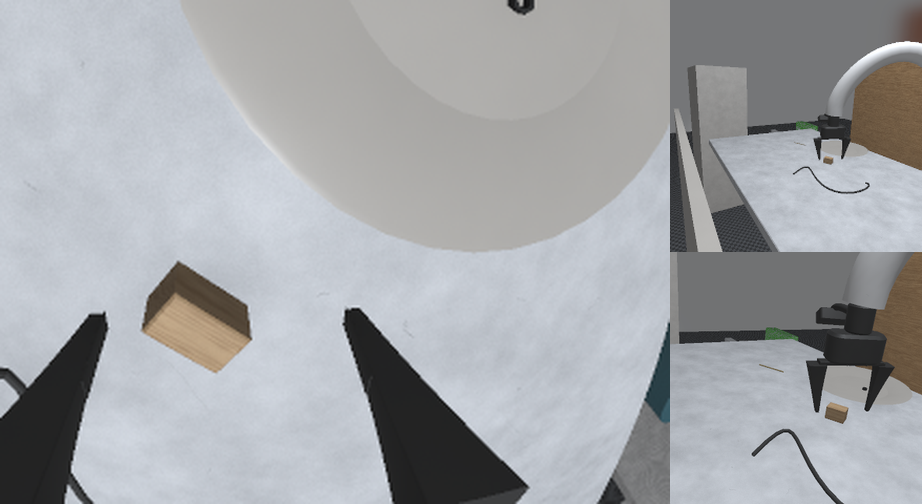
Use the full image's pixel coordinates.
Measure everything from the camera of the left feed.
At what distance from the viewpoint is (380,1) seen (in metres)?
0.136

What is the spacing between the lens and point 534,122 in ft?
0.563

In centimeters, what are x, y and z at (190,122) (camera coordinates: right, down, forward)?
(-4.7, -4.4, 14.3)

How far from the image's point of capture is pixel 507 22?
150mm

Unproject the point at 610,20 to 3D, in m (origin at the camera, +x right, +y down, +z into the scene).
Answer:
(0.129, -0.097, 0.160)

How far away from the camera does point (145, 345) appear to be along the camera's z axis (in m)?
0.181

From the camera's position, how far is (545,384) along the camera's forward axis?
10.62 inches

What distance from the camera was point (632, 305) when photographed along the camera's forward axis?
0.848 feet

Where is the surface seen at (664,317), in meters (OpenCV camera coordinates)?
(0.253, 0.047, 0.282)

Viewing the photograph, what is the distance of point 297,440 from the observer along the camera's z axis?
235mm

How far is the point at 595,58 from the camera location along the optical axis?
6.55 inches

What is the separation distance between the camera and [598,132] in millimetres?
176
